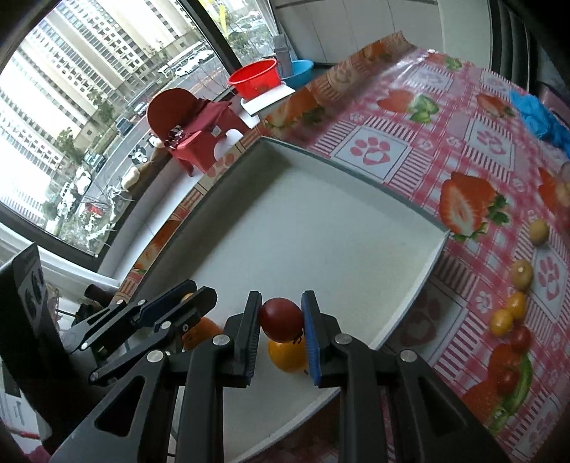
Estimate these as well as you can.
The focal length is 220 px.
**Question:** What is the distance between the dark red tomato at [281, 323] and the point at [101, 243], measured point to point? Tell me briefly.
**Answer:** Close to 160 cm.

**Question:** Can you measure the point at [460, 171] to the point at [181, 212]? Tell me briefly.
**Answer:** roughly 31 cm

**Question:** What's the depth of the point at [101, 243] in this frame? Tell me briefly.
**Answer:** Estimated at 114 cm.

**Question:** Judging from the image, how far is the point at [304, 353] from the point at [255, 83]? Tell me briefly.
**Answer:** Roughly 138 cm.

**Question:** Which sits further from the lens, the point at [197, 261] or the dark red tomato at [281, 323]? Answer in a sentence.
**Answer:** The point at [197, 261] is further.

